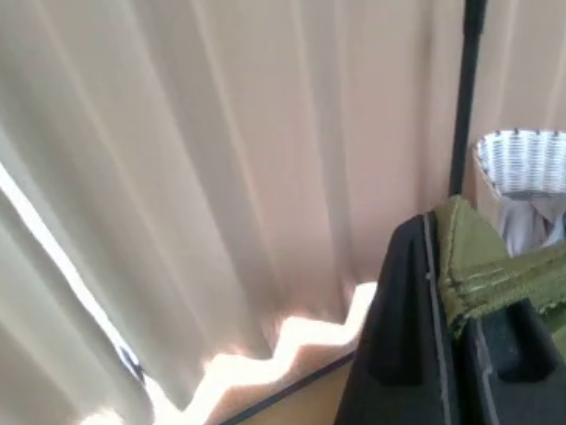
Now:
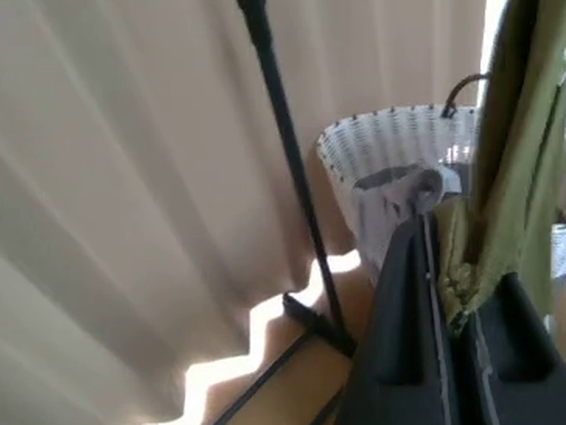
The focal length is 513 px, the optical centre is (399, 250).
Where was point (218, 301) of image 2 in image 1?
[337, 268]
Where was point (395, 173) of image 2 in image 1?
[539, 196]
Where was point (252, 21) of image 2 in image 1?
[471, 10]
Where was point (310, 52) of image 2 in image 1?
[496, 59]
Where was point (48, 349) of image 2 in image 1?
[191, 257]
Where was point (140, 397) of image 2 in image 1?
[244, 328]
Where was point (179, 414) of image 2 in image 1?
[269, 357]
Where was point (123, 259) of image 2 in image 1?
[275, 199]
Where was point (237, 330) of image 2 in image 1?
[341, 300]
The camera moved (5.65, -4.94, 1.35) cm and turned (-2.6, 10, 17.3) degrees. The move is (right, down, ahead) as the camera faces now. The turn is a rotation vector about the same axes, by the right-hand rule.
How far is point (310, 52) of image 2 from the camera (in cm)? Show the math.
Match in image 1: (496, 59)
Lens distortion: small
Without the rotation = (496, 59) rotated by (2.6, -10, -17.3) degrees = (343, 27)
Shift in x = 343 - 310 = 33 px
Pixels from centre = 343 - 399 = -56 px
Depth = (focal length · move right - pixels from centre · move ahead) / shift = (513 · 5.65 - (-56) · 1.35) / 33 = (2898.45 - (-75.6)) / 33 = 2974.05 / 33 = 90.1 cm
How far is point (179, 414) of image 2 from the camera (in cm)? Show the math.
Match in image 1: (269, 357)
Lens distortion: small
Without the rotation = (269, 357) rotated by (2.6, -10, -17.3) degrees = (209, 388)
Shift in x = 209 - 179 = 30 px
Pixels from centre = 209 - 399 = -190 px
Depth = (focal length · move right - pixels from centre · move ahead) / shift = (513 · 5.65 - (-190) · 1.35) / 30 = (2898.45 - (-256.5)) / 30 = 3154.95 / 30 = 105.2 cm
